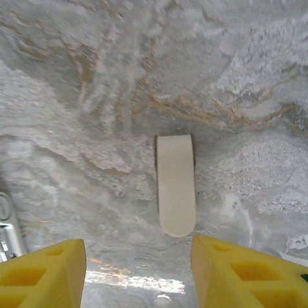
1. Along the approach vector, what's the offset from the TCP to the tan stapler at pixel 176,184? (Unit: cm) Number only.
6.0
2. Would the tool's pointing direction hit within 1 centimetre of the tan stapler at pixel 176,184? (yes/no)
No.
